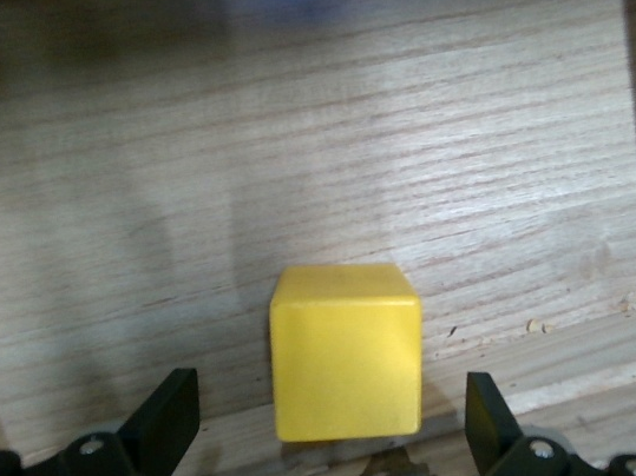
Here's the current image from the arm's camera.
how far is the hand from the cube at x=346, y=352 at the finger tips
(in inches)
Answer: Close to 1.0 in.
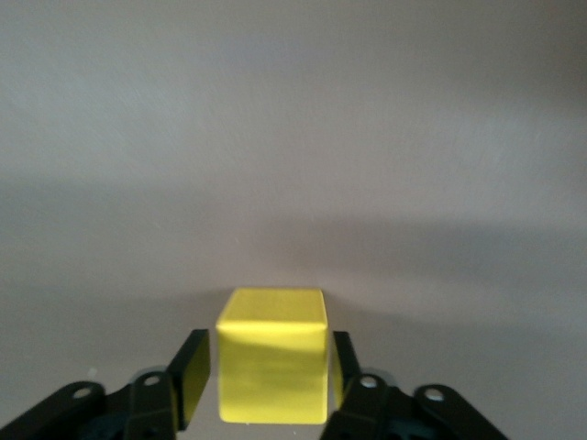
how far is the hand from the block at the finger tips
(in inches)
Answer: Close to 0.5 in.
